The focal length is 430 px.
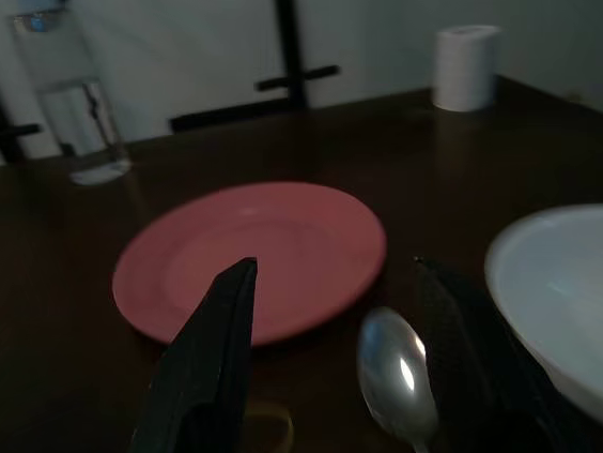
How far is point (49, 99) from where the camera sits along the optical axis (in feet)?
1.58

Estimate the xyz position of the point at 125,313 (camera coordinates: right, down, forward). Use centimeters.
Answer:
(-11.4, 5.6, 27.7)

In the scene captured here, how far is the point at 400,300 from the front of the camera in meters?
0.28

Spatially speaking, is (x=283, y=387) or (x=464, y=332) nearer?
(x=464, y=332)

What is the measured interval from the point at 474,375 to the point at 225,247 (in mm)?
303

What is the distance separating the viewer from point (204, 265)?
342mm

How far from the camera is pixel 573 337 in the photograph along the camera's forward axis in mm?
231

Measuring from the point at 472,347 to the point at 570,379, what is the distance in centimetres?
14.9

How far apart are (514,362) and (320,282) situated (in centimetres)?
22.9

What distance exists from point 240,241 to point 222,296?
285mm

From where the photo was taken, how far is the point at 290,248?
0.35 metres

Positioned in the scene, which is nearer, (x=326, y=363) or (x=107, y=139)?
(x=326, y=363)

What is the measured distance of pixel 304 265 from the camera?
0.32 metres

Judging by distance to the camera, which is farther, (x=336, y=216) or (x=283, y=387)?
(x=336, y=216)

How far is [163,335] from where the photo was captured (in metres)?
0.26

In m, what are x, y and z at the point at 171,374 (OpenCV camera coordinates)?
(-0.021, 0.023, 0.069)

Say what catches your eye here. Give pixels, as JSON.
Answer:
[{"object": "metal spoon", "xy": [399, 376]}]

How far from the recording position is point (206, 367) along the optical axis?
69 mm
